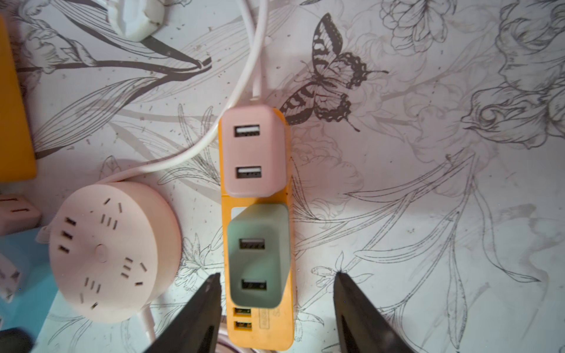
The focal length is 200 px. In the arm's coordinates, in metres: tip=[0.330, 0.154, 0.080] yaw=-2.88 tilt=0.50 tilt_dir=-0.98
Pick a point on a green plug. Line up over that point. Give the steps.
Green plug: pixel (257, 256)
Spot straight below the gripper: (278, 286)
Error right in the image ≈ -0.010 m
Error up in the image ≈ 0.014 m
Image right, in the arm's axes = (cos(yaw), sin(yaw)) = (cos(-2.88), sin(-2.88)) = (-0.966, -0.259)
Image up, in the arm's axes = (-sin(yaw), cos(yaw)) = (0.259, -0.966)
Move = error right · image right + error up · image up = -0.010 · (-0.966, -0.259) + 0.014 · (0.259, -0.966) = (0.013, -0.011) m
Goal = tip + move = (0.330, 0.154) + (0.013, -0.011) = (0.343, 0.143) m
Distance to move = √(0.013² + (-0.011)²) = 0.017 m
Lined up to begin with (within 0.02 m)? 0.017 < 0.02, so yes
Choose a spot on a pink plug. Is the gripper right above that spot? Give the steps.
Pink plug: pixel (254, 151)
Spot straight below the gripper: (278, 286)
Error right in the image ≈ -0.011 m
Error up in the image ≈ 0.060 m
Image right, in the arm's axes = (cos(yaw), sin(yaw)) = (cos(-2.88), sin(-2.88)) = (-0.966, -0.259)
Image up, in the arm's axes = (-sin(yaw), cos(yaw)) = (0.259, -0.966)
Move = error right · image right + error up · image up = -0.011 · (-0.966, -0.259) + 0.060 · (0.259, -0.966) = (0.026, -0.055) m
Goal = tip + move = (0.330, 0.154) + (0.026, -0.055) = (0.356, 0.099) m
Distance to move = √(0.026² + (-0.055)²) = 0.061 m
Lined up (within 0.02 m)? 0.061 ≥ 0.02, so no
